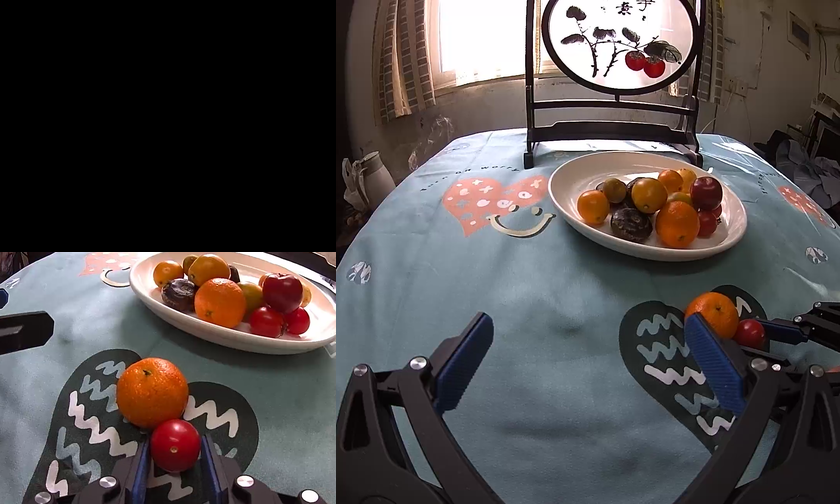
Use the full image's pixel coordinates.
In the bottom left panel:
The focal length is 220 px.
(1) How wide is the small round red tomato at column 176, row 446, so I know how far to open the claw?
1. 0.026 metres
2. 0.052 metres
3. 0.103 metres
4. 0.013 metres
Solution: 1. 0.026 metres
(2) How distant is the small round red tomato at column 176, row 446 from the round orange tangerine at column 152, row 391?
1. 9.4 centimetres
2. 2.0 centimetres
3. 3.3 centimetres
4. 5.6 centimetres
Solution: 3. 3.3 centimetres
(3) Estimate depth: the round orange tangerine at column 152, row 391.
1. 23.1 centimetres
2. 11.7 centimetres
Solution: 2. 11.7 centimetres
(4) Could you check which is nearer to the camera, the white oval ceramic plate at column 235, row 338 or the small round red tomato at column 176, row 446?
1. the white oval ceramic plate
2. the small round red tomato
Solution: 2. the small round red tomato
